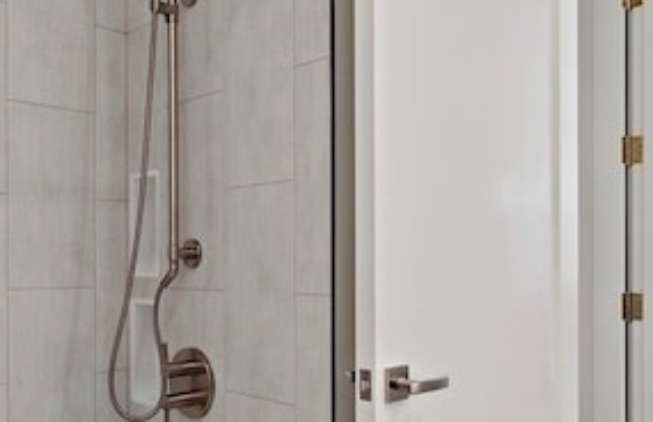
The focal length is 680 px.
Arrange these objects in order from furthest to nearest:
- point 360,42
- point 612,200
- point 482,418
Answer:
point 612,200 > point 482,418 > point 360,42

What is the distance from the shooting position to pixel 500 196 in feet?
5.14

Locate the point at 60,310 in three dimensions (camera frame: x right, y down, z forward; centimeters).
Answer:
(-66, 25, 162)

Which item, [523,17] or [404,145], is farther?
[523,17]

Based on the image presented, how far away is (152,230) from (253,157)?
0.39 m

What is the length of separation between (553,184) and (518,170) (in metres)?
0.19

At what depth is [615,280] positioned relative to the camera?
9.43 ft

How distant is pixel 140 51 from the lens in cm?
180

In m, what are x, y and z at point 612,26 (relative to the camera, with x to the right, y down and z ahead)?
(1.14, -0.72, 2.99)

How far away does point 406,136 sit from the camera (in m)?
1.28

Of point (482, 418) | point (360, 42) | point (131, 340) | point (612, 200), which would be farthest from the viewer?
point (612, 200)

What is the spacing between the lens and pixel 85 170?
1.71 meters

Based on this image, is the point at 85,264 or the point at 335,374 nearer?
the point at 335,374

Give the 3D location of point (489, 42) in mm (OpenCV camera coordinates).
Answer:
(339, -348, 1555)

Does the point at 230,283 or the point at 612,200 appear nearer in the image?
the point at 230,283

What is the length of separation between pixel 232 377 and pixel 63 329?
1.55ft

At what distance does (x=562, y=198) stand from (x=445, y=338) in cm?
64

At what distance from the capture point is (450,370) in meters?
1.36

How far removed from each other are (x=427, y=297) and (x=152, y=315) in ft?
2.42

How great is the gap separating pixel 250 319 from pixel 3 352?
600 millimetres

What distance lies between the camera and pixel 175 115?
5.17 feet

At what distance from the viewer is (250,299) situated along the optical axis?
1.45 meters

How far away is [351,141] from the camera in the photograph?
1.35 meters
